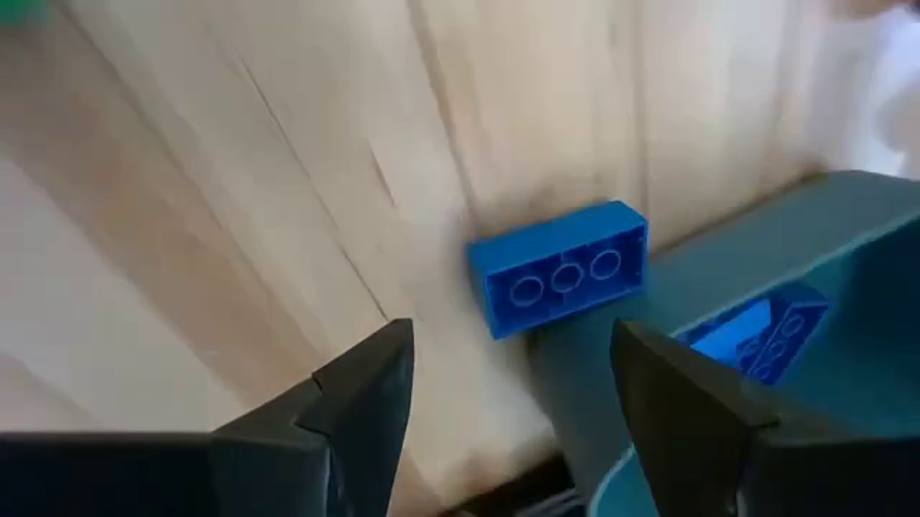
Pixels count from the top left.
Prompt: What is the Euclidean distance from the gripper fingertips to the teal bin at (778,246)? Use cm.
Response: 13.0cm

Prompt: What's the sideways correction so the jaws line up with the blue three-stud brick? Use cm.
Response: 2.2cm right

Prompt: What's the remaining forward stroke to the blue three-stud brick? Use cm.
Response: 5.9cm

